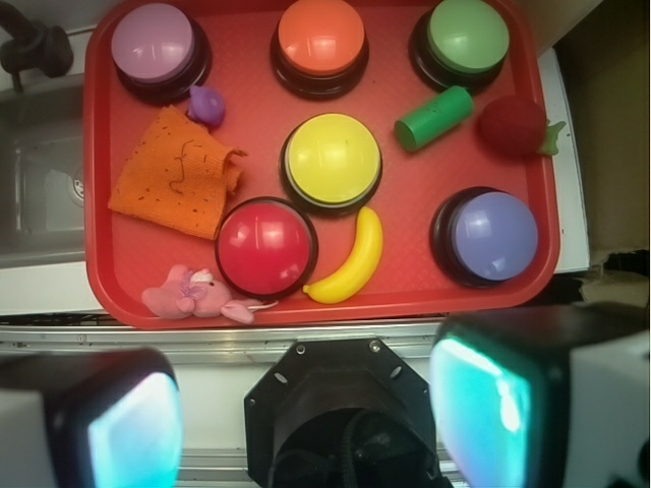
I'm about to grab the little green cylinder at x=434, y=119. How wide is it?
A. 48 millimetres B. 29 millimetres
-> B
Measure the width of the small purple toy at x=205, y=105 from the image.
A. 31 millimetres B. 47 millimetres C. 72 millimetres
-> A
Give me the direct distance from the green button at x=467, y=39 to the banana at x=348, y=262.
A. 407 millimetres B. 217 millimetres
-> B
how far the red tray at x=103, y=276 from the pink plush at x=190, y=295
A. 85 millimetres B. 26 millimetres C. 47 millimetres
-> A
